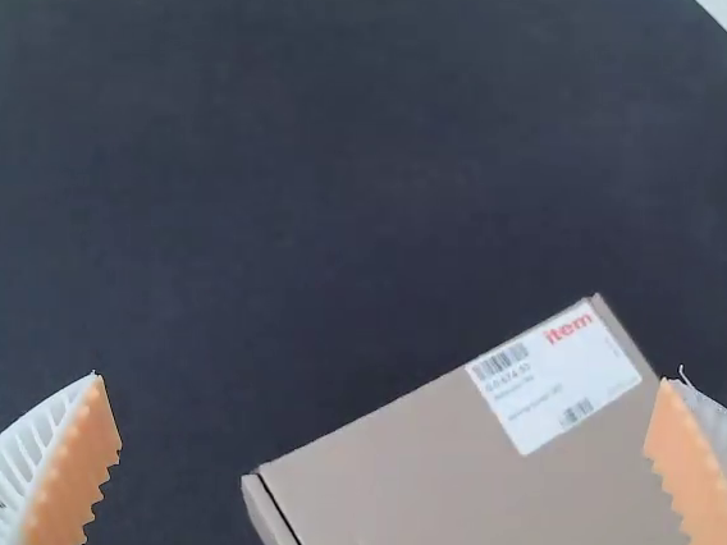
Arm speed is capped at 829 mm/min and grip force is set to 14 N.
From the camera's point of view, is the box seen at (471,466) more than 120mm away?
Yes

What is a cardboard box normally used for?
Storing or shipping goods

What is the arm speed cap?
The arm speed is capped at 829 mm/min.

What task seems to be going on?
Picking up or placing an object

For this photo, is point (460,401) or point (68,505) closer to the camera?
point (68,505)

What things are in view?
Cardboard box, white label, gripper fingers, dark surface

